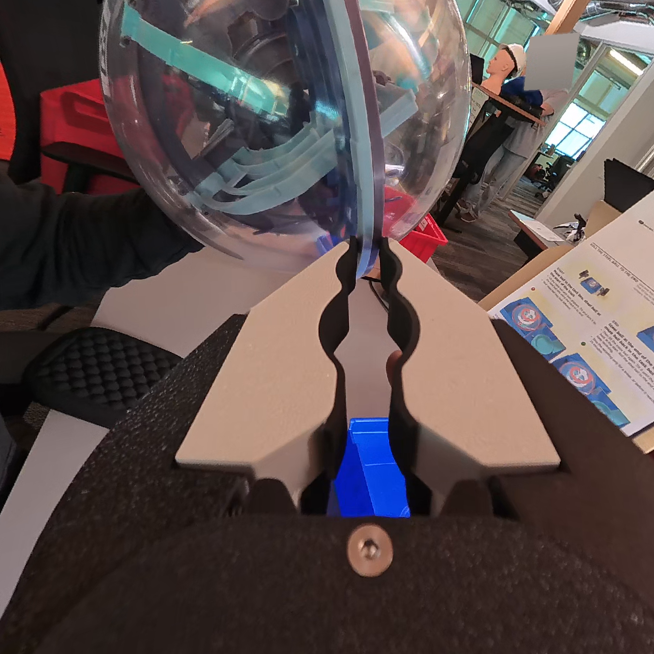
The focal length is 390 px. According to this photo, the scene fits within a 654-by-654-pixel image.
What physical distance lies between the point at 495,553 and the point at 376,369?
2.373ft

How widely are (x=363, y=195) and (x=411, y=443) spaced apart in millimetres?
81

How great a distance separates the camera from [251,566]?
0.054 m

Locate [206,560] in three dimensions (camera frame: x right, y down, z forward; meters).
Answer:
(-0.014, 0.028, 0.055)

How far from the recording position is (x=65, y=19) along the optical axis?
1053mm

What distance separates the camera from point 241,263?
2.770ft

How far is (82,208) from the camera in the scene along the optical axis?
409 millimetres

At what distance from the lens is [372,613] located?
0.049 m

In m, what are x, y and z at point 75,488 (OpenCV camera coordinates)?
(-0.038, 0.024, 0.070)

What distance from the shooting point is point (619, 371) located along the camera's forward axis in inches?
20.45

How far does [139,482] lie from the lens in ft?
0.224

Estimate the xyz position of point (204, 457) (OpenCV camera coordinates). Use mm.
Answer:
(-19, 21, 70)

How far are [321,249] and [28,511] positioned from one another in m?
0.456

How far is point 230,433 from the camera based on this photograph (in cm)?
7.3

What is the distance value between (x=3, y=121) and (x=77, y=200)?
214.9cm

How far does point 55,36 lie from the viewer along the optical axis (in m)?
1.030

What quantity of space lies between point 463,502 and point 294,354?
0.044 m
